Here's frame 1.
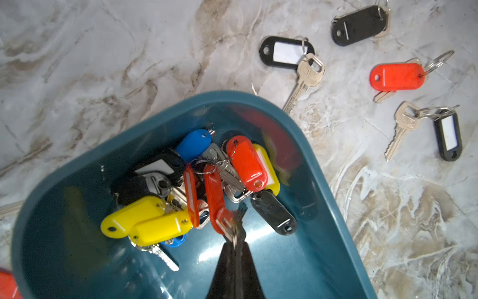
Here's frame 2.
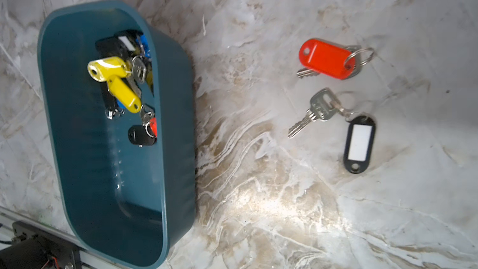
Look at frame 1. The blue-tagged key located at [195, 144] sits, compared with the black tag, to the left in the photo.
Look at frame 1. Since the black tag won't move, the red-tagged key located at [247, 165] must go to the right in the image to meet it.
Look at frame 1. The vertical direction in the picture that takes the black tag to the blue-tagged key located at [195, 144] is down.
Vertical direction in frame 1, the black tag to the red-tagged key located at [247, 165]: down.
